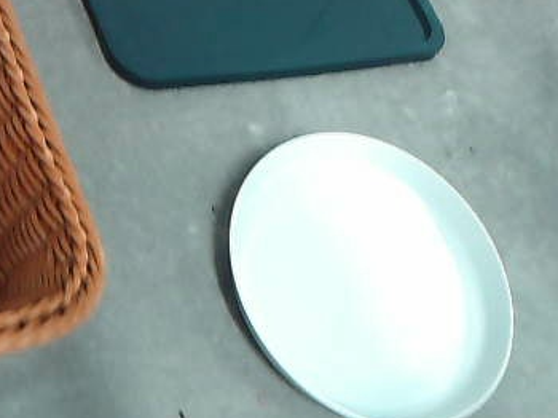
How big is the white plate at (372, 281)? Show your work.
Real size ~ 18.8 cm
Opposite edges: (255, 167), (486, 398)
Apparent size = sqrt((486 - 255)**2 + (398 - 167)**2) = 327 px
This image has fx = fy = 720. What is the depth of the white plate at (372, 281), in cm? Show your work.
Distance = focal length * real size / apparent size = 720 * 18.8 / 327 = 41.4 cm
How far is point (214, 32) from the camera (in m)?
0.456
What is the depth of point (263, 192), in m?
0.417
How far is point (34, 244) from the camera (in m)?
0.316
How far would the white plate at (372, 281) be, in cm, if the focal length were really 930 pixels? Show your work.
Distance = focal length * real size / apparent size = 930 * 18.8 / 327 = 53.5 cm
